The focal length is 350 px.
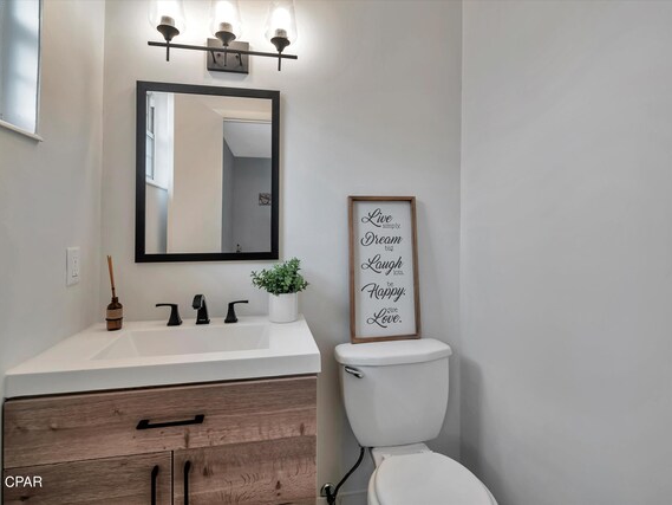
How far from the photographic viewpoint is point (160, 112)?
142 cm

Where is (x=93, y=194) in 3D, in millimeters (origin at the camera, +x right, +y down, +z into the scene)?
(-917, -219, 1312)

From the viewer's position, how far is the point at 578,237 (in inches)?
43.3

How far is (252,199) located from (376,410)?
100cm

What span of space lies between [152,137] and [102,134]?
0.60 ft

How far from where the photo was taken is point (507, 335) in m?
1.41

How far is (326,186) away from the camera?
1568 mm

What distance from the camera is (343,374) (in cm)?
139

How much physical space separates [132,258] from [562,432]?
1687mm

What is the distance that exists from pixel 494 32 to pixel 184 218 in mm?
1537

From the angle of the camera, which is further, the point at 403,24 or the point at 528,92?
the point at 403,24

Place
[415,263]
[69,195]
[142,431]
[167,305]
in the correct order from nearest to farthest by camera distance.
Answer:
[142,431]
[69,195]
[167,305]
[415,263]

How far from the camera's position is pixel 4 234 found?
0.84 m

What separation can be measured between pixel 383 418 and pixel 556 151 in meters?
1.16

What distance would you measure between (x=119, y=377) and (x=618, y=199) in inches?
57.0

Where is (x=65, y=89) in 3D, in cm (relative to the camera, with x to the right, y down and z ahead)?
(-85, -51, 109)

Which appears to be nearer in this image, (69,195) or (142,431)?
(142,431)

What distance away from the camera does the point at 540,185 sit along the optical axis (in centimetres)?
125

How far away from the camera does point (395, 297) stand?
161 cm

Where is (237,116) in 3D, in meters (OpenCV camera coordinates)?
(-0.42, -0.58, 1.48)

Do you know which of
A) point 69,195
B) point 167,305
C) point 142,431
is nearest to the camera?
point 142,431

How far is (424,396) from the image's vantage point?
1403mm
